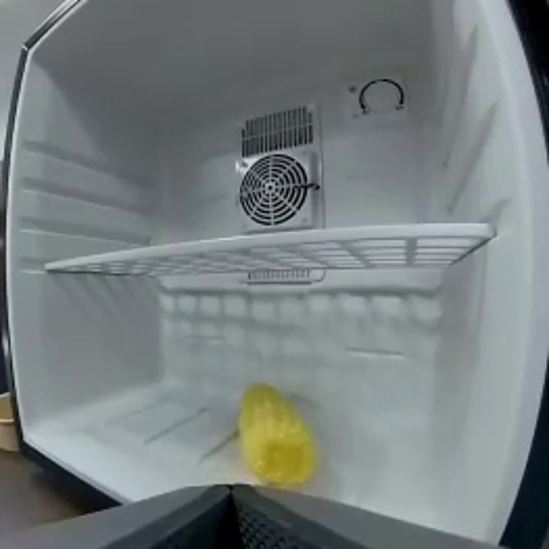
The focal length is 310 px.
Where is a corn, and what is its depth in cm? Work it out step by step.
Location: (280, 437)
Endpoints: (240, 445), (310, 427)
Size in the image = √((310 − 240)² + (445 − 427)²) = 72 px
Real size ≈ 4.8 cm
Depth = focal length × real size ÷ size in the image = 310 × 4.8 ÷ 72 = 20.7 cm
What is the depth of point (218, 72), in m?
0.299
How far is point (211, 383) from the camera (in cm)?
41.3
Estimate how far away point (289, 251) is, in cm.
19.2
